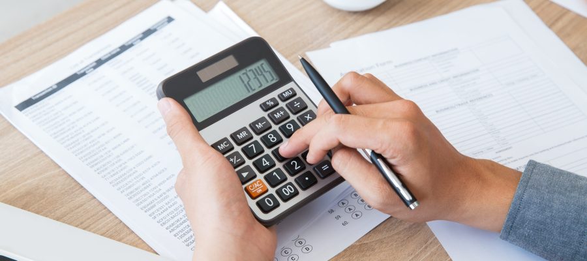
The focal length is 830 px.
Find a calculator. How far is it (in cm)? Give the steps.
Position in the image: (254, 124)
Edges: (211, 57), (304, 204)
Size in pixels = sqrt((304 - 211)^2 + (204 - 57)^2) = 174 px
Actual size ≈ 14.0 cm
Depth = focal length * actual size / size in pixels = 830 * 14.0 / 174 = 66.8 cm
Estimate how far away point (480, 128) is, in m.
0.718
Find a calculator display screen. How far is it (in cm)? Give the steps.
Position in the image: (231, 90)
Edges: (190, 111), (272, 68)
Size in pixels = sqrt((272 - 190)^2 + (111 - 68)^2) = 93 px
Actual size ≈ 7.6 cm
Depth = focal length * actual size / size in pixels = 830 * 7.6 / 93 = 67.8 cm
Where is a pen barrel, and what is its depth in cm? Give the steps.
Position in the image: (392, 179)
Edges: (368, 149), (415, 207)
Size in pixels = sqrt((415 - 368)^2 + (207 - 149)^2) = 75 px
Actual size ≈ 5.4 cm
Depth = focal length * actual size / size in pixels = 830 * 5.4 / 75 = 59.8 cm
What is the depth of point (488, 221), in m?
0.638
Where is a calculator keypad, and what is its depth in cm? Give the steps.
Position in the image: (267, 156)
Edges: (273, 94), (274, 216)
Size in pixels = sqrt((274 - 273)^2 + (216 - 94)^2) = 122 px
Actual size ≈ 9.5 cm
Depth = focal length * actual size / size in pixels = 830 * 9.5 / 122 = 64.6 cm
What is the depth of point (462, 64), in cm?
76.9
